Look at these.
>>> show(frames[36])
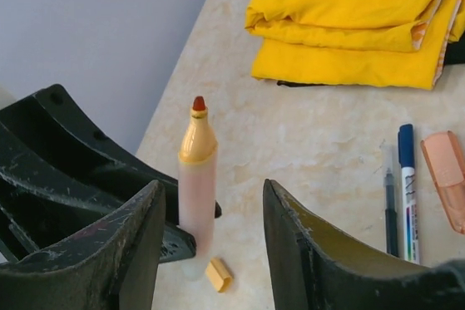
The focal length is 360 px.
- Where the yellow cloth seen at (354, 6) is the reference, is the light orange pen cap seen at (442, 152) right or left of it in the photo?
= right
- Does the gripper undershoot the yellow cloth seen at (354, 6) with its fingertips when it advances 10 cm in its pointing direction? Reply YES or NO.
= YES
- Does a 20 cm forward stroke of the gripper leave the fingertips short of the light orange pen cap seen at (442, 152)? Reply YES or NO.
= NO
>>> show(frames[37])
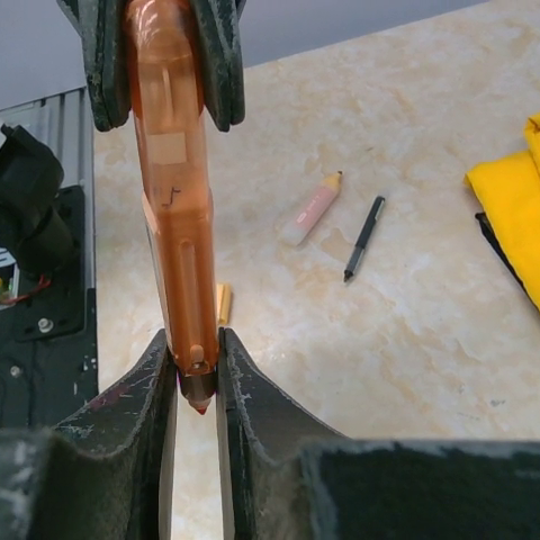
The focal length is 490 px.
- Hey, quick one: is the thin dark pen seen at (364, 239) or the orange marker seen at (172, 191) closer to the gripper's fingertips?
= orange marker
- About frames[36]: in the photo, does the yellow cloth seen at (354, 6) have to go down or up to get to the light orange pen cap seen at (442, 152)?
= down
